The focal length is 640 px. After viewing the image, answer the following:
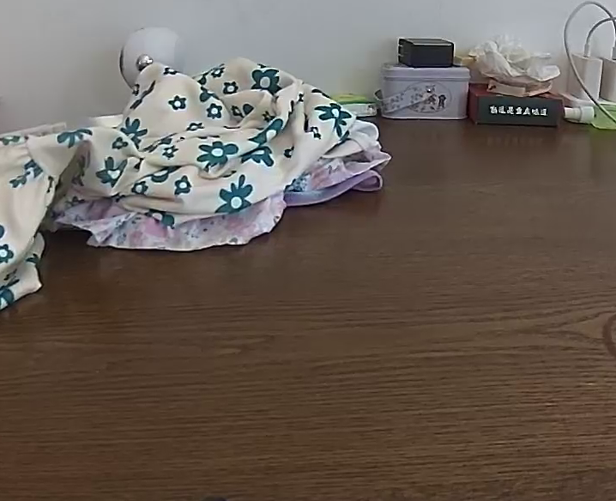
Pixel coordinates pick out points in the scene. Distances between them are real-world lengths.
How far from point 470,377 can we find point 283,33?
2.139 ft

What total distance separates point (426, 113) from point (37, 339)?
0.564 m

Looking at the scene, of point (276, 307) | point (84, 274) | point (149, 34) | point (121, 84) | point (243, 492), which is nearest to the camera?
point (243, 492)

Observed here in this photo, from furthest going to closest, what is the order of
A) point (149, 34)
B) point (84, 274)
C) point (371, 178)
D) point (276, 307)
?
point (149, 34)
point (371, 178)
point (84, 274)
point (276, 307)

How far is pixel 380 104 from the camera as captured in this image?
781 mm

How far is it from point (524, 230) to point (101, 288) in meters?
0.287

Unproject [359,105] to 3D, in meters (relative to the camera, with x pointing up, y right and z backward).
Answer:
(0.182, 0.059, -0.787)

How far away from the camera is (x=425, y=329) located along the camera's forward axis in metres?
0.318

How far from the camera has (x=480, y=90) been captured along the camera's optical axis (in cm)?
76.1

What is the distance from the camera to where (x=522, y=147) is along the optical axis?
0.641 metres

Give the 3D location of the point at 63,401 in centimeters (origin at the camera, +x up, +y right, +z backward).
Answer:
(-6.6, -12.0, -28.5)

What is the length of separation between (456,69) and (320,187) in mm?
345

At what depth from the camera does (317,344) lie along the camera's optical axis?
0.313 meters

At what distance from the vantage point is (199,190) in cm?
44.2

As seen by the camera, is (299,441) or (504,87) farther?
(504,87)

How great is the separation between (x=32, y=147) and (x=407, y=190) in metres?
0.295

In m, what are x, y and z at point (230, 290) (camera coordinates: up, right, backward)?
(-0.022, -0.046, -0.374)

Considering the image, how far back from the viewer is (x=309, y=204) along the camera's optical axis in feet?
1.632

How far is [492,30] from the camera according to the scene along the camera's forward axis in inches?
31.35

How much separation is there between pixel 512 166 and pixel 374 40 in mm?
328

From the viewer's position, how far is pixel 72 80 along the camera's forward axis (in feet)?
2.795

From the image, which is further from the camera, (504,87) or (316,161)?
(504,87)

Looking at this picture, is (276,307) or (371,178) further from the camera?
(371,178)
